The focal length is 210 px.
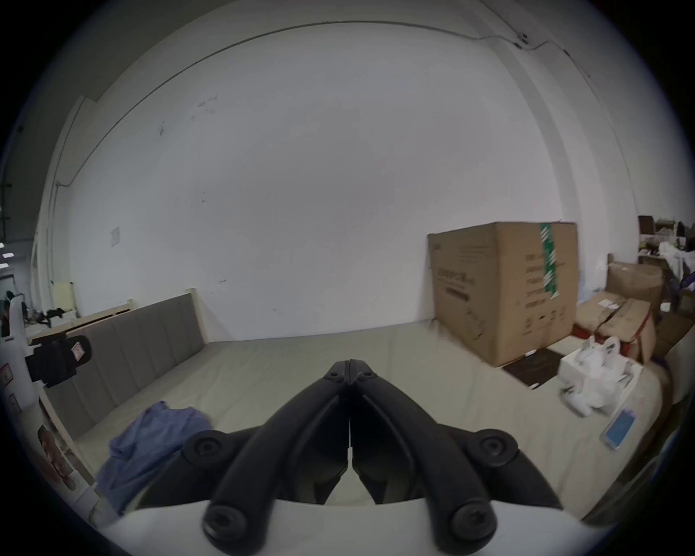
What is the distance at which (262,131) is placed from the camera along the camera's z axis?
1.02 meters

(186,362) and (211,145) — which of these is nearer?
(186,362)

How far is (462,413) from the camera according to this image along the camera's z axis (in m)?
0.40

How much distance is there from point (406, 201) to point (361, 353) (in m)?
0.83

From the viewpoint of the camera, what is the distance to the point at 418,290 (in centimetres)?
113.6

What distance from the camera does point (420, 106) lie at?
98.1 centimetres

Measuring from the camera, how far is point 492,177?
3.352 ft

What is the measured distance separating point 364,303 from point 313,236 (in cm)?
46.9

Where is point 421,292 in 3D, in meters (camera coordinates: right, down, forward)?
(0.431, 0.081, 1.136)

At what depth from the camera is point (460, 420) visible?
0.38 metres

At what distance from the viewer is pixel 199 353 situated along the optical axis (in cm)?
96.9

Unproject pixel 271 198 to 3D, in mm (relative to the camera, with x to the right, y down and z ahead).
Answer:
(-436, -457, 1078)

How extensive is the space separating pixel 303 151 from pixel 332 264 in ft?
2.28

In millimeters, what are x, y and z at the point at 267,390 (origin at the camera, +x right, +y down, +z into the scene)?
(-285, 402, 631)

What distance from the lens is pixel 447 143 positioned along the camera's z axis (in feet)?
3.32

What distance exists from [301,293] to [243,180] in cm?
78.4

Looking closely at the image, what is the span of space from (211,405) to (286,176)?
1172mm

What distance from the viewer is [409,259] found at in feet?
3.66

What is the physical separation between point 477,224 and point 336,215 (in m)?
0.86
